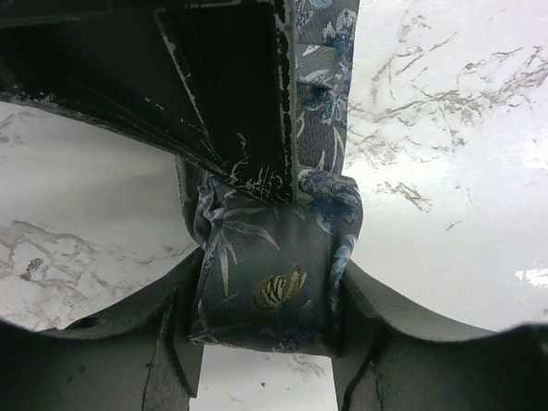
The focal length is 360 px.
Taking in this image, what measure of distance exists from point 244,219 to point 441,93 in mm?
91

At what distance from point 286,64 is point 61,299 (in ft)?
0.469

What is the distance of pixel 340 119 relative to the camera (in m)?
0.125

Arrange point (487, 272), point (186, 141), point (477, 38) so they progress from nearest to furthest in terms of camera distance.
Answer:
1. point (186, 141)
2. point (477, 38)
3. point (487, 272)

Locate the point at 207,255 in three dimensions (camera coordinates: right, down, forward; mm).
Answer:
(-20, 15, 111)

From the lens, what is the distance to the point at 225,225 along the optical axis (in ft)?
0.376

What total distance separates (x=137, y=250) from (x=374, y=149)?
0.347ft

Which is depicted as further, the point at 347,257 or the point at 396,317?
the point at 347,257

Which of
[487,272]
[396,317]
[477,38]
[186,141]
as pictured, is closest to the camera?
[396,317]

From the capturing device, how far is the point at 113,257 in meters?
0.151

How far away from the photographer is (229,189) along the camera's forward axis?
0.407 ft

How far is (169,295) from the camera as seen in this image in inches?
3.63

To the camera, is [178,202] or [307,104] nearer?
[307,104]

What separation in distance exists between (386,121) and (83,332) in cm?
12.3

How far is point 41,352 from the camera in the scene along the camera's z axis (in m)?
0.040

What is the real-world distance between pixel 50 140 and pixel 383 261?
144mm

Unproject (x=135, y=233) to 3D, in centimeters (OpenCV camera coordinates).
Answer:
(-5.7, 1.1, 14.9)

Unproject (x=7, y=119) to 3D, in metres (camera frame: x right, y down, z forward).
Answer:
(-0.100, -0.032, 0.134)

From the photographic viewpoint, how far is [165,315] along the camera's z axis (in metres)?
0.081

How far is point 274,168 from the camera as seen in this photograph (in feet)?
0.372

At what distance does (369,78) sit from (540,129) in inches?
2.92

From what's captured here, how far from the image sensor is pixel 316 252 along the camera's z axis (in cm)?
11.0

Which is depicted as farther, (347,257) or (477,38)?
(477,38)
